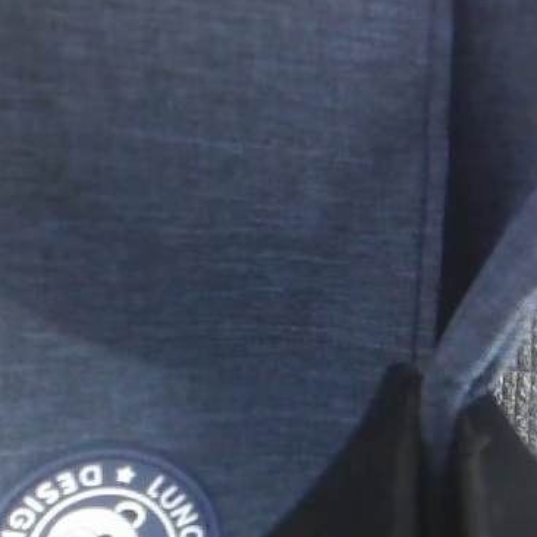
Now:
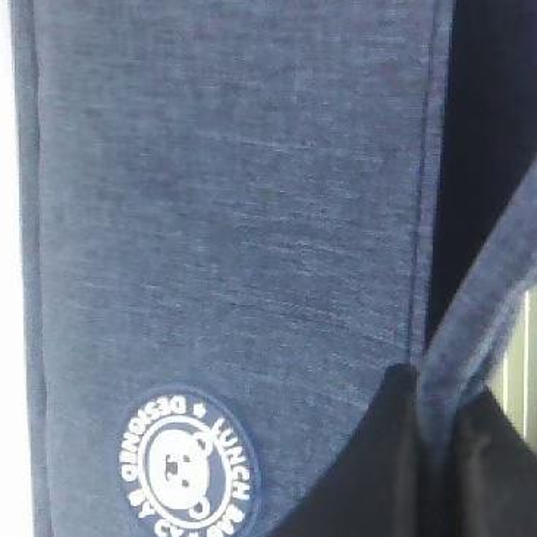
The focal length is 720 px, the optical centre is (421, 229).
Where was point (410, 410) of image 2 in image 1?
on the gripper
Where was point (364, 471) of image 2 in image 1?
on the gripper
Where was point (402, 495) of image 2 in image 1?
on the gripper
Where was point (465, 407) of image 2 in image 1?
on the gripper
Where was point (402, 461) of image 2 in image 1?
on the gripper
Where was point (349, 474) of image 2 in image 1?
on the gripper
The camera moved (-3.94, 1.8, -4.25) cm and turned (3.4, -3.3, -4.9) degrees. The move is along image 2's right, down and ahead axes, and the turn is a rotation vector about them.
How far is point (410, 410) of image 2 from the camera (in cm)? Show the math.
In image 1: it moves with the camera, so can't triangulate
Depth: about 10.0 cm
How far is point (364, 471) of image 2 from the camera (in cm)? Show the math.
In image 1: it moves with the camera, so can't triangulate
Depth: about 8.5 cm
